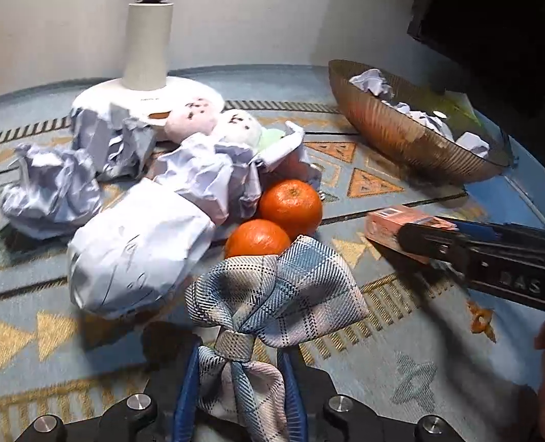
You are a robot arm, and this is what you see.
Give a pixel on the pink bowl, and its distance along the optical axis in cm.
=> not visible
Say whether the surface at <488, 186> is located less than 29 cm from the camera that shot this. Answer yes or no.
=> no
